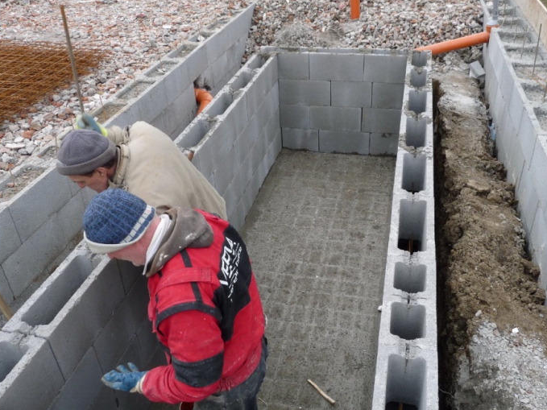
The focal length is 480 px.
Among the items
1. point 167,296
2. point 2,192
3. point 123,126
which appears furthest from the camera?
point 123,126

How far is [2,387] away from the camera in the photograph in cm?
249

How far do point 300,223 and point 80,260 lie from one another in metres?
3.33

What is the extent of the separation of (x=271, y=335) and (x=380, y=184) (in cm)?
314

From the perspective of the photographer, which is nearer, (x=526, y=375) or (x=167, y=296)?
(x=167, y=296)

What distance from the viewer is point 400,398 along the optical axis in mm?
3044

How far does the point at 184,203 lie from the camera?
3148 mm

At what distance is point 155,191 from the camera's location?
2970 mm

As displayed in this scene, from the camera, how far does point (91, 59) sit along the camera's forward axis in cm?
781

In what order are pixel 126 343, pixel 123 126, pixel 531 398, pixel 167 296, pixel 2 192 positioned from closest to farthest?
pixel 167 296, pixel 531 398, pixel 126 343, pixel 2 192, pixel 123 126

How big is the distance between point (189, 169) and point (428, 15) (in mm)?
7102

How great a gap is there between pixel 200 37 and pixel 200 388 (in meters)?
7.18

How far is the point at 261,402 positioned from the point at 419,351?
6.04ft

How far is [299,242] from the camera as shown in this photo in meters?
5.87

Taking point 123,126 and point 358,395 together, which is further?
point 123,126

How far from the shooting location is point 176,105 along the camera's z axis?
6945mm

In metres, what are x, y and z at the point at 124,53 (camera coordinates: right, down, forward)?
(-2.52, -2.56, 8.20)

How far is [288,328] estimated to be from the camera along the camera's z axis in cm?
479

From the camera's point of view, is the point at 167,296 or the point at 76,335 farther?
the point at 76,335

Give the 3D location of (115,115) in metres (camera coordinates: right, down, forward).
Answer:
(-1.79, -1.01, 5.51)

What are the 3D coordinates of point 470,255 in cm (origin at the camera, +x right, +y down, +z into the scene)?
(169, 44, 405)

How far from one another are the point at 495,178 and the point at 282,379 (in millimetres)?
3208

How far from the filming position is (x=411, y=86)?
6.23 meters
